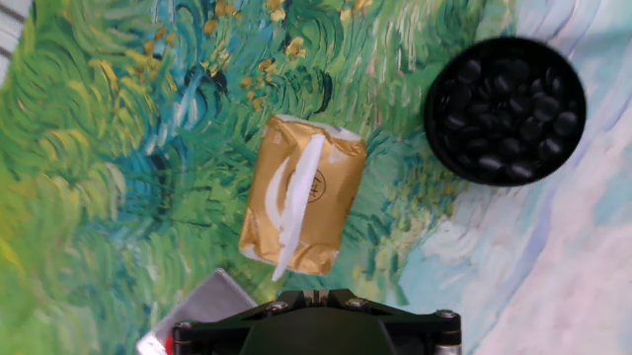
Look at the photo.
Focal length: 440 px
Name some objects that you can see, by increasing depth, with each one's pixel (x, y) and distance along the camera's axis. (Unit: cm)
- gold tissue pack: [306, 180], 37.0 cm
- black stone: [566, 123], 38.3 cm
- black stone: [545, 108], 38.6 cm
- black stone: [551, 148], 38.8 cm
- black stone: [519, 106], 38.8 cm
- black round bowl: [506, 111], 38.9 cm
- black stone: [507, 121], 38.9 cm
- black stone: [531, 128], 38.9 cm
- black stone: [488, 122], 38.9 cm
- black stone: [519, 69], 39.0 cm
- black stone: [505, 83], 39.0 cm
- black stone: [479, 106], 39.0 cm
- black stone: [509, 147], 39.1 cm
- black stone: [523, 170], 39.2 cm
- black stone: [477, 145], 39.3 cm
- black stone: [458, 96], 39.4 cm
- black stone: [453, 120], 39.4 cm
- black stone: [492, 163], 39.4 cm
- black stone: [450, 142], 39.4 cm
- black stone: [470, 72], 39.4 cm

